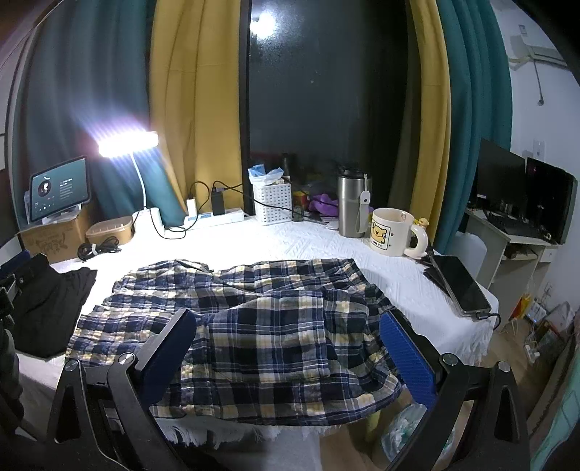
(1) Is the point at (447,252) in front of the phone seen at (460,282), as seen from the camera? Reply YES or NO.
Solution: NO
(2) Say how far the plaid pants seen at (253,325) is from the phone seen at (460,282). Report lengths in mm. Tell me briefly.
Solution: Around 364 mm, point to point.
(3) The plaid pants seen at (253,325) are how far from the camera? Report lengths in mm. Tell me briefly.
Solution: Approximately 228 mm.
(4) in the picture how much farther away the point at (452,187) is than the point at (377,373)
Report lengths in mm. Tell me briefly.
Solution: 470 mm.
